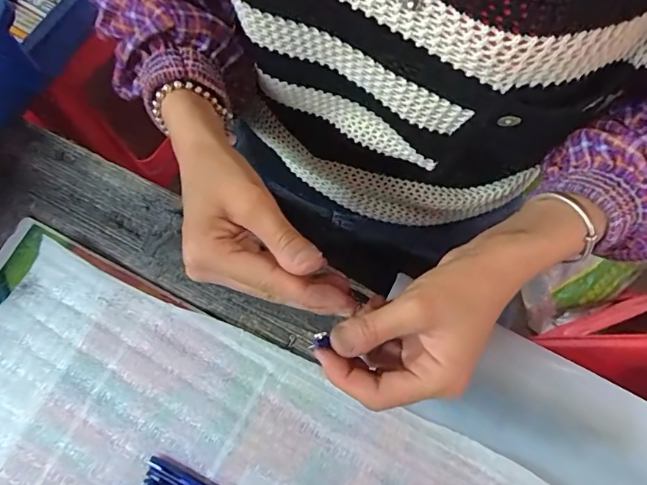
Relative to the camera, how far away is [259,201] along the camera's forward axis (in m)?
0.245

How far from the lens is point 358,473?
1.018 feet

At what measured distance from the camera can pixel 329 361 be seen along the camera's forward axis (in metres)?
0.257

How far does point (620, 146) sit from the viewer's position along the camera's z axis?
0.273 m

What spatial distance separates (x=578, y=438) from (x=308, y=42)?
1.063 feet

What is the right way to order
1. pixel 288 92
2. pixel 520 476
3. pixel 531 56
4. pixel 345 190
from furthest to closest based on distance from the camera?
pixel 345 190, pixel 288 92, pixel 520 476, pixel 531 56

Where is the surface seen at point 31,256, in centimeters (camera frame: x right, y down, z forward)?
(-23.3, 1.1, 35.5)

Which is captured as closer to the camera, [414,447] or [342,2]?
[342,2]

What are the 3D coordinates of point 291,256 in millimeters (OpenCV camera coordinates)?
(-17, 8, 241)

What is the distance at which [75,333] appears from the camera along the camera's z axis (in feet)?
1.099

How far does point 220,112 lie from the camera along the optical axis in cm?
31.3

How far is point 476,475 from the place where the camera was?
30.8 centimetres

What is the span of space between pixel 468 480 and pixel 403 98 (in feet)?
0.852

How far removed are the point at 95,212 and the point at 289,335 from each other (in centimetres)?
19.0

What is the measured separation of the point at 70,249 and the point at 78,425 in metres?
0.132

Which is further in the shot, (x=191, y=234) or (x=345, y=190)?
(x=345, y=190)

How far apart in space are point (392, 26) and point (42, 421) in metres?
0.351

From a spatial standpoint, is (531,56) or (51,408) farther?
(51,408)

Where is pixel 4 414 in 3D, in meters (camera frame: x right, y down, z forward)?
(-0.230, 0.124, 0.320)

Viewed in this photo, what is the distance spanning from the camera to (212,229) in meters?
0.246

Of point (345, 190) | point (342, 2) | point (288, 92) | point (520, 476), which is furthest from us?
point (345, 190)

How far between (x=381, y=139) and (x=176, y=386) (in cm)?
24.3

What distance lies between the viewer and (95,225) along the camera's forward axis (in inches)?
14.33
